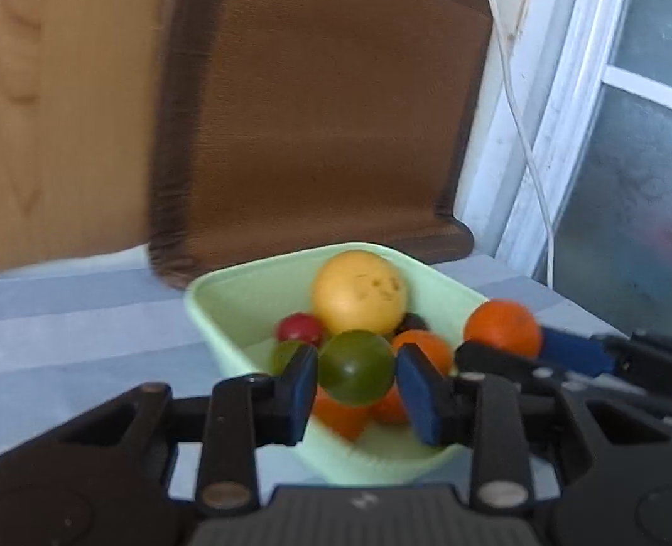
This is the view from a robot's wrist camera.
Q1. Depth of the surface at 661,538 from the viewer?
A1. 1.7 inches

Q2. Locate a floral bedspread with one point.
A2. floral bedspread not visible

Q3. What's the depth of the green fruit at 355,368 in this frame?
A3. 6.3 inches

